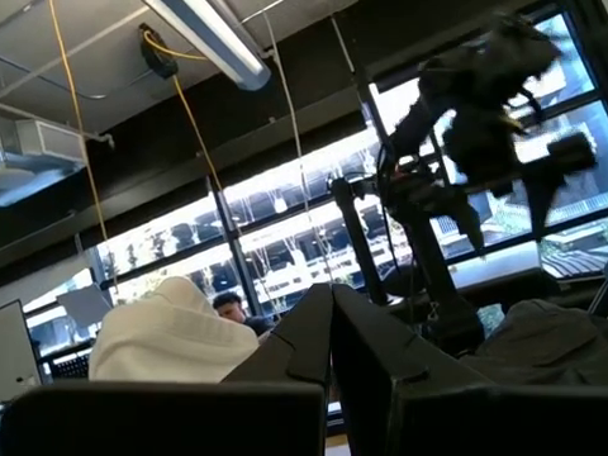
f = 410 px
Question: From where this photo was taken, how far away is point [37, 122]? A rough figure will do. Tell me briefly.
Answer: The camera sees point [37, 122] at a depth of 301 cm.

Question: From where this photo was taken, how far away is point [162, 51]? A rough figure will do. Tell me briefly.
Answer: The camera sees point [162, 51] at a depth of 284 cm.

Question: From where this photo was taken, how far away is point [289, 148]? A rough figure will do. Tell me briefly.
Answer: The camera sees point [289, 148] at a depth of 336 cm.

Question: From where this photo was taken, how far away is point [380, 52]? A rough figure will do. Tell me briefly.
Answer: The camera sees point [380, 52] at a depth of 310 cm.

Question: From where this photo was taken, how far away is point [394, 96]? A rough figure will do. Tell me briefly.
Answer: The camera sees point [394, 96] at a depth of 315 cm.

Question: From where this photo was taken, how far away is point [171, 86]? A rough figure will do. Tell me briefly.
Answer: The camera sees point [171, 86] at a depth of 333 cm.

